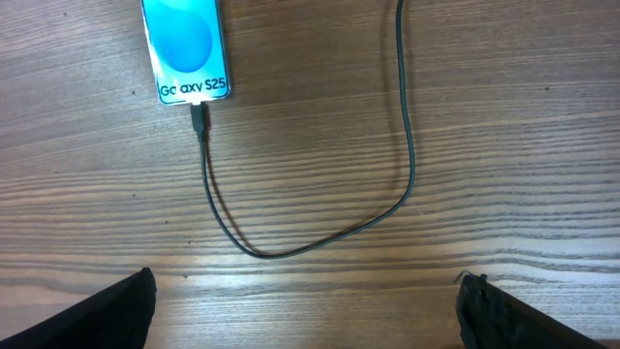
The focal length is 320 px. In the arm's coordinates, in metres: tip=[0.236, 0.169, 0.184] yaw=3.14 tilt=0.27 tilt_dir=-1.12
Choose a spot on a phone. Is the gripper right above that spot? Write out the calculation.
Phone: pixel (185, 44)
Where the gripper would land: (333, 172)
Error right in the picture: about -0.131 m
Error up in the picture: about 0.113 m
Picture right, in the arm's axes = (cos(yaw), sin(yaw)) = (cos(3.14), sin(3.14)) = (-1.000, 0.002)
Picture up, in the arm's axes = (-sin(yaw), cos(yaw)) = (-0.002, -1.000)
Move = error right * picture right + error up * picture up = -0.131 * (-1.000, 0.002) + 0.113 * (-0.002, -1.000) = (0.131, -0.113) m
Target = tip + move = (0.236, 0.169) + (0.131, -0.113) = (0.367, 0.056) m
Distance to move = sqrt(0.131^2 + (-0.113)^2) = 0.173 m
Lined up (within 0.02 m)? 0.173 >= 0.02, so no
